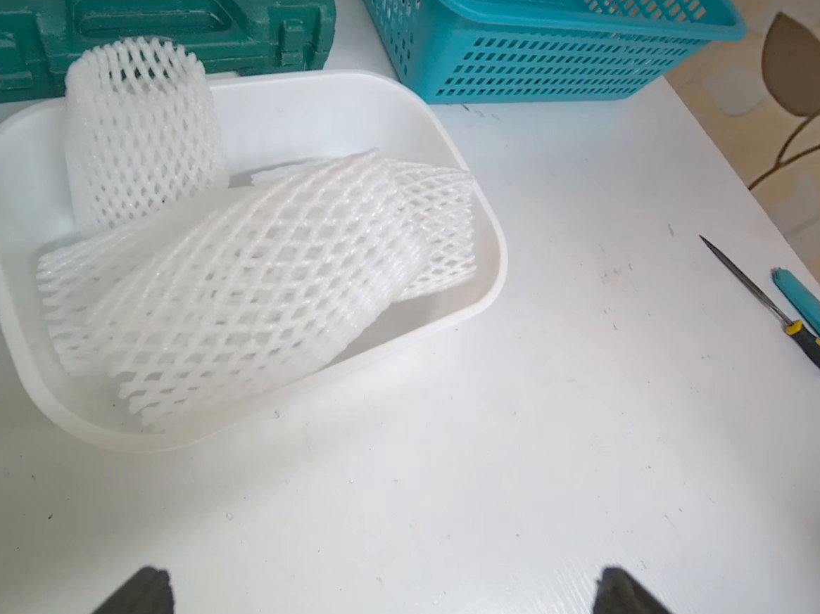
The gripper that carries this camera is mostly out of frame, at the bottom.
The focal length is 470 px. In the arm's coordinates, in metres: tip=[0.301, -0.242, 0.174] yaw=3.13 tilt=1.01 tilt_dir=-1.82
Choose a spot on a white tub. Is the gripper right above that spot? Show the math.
White tub: at (421, 130)
Where the gripper would land: (266, 594)
Gap right in the picture ≈ 0.058 m
Gap up in the picture ≈ 0.241 m
Picture right, in the arm's axes = (cos(yaw), sin(yaw)) = (cos(3.13), sin(3.13)) = (-1.000, 0.012)
Picture up, in the arm's axes = (-sin(yaw), cos(yaw)) = (-0.012, -1.000)
Move = gap right × picture right + gap up × picture up = 0.058 × (-1.000, 0.012) + 0.241 × (-0.012, -1.000) = (-0.061, -0.240) m
Target = tip + move = (0.301, -0.242) + (-0.061, -0.240) = (0.240, -0.482) m
Distance to move = √((-0.061)² + (-0.240)²) = 0.248 m
Lined up (within 0.02 m)? 0.248 ≥ 0.02, so no
